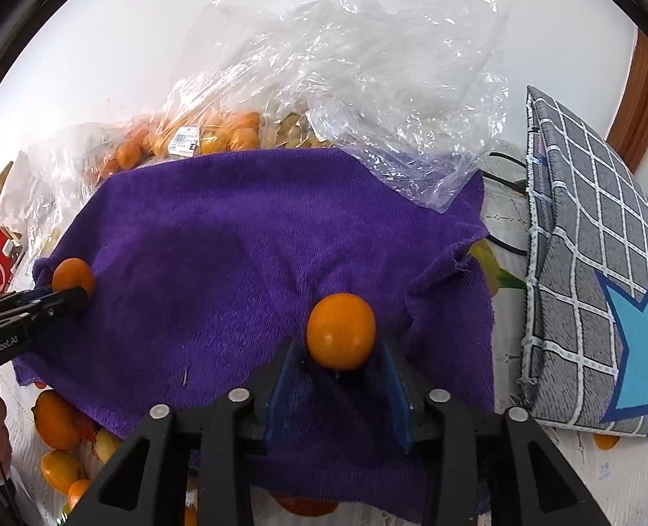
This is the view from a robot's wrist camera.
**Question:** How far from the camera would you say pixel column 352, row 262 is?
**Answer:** I'd say 0.162 meters.

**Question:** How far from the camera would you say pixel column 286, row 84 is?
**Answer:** I'd say 0.239 meters.

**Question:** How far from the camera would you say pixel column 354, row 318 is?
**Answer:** I'd say 0.113 meters.

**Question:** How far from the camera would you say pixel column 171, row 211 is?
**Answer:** I'd say 0.214 meters.

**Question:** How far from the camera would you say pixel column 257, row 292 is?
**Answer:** I'd say 0.154 meters.

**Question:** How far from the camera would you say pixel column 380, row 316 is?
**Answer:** I'd say 0.138 meters.

